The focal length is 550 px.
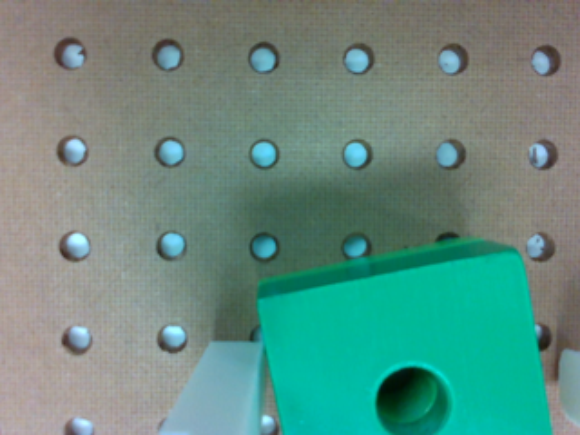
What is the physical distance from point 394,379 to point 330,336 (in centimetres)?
3.4

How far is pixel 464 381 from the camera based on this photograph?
0.124 meters

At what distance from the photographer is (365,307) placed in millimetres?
123

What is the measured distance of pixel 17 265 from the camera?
0.489ft

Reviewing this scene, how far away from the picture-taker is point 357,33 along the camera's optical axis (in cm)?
14.9

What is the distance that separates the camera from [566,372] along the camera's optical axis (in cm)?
14.8

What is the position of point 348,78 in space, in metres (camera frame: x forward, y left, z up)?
(0.150, -0.015, 0.037)

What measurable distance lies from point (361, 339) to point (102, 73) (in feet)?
0.311

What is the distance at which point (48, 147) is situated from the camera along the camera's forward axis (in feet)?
0.484

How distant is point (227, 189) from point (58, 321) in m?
0.057

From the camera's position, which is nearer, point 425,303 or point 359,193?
point 425,303

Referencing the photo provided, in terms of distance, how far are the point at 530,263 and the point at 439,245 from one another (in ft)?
0.095

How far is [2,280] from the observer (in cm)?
14.9

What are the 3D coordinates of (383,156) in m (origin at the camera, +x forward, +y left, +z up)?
(0.151, -0.025, 0.016)

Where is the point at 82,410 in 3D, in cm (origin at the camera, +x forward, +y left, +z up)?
(15.2, 5.7, -5.3)

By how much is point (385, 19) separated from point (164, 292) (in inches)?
3.72

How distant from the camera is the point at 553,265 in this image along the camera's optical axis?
0.510 ft

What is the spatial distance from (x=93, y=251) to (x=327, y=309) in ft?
0.222

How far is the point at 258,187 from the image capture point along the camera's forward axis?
5.92 inches

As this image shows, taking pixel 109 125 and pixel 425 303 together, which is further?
pixel 109 125
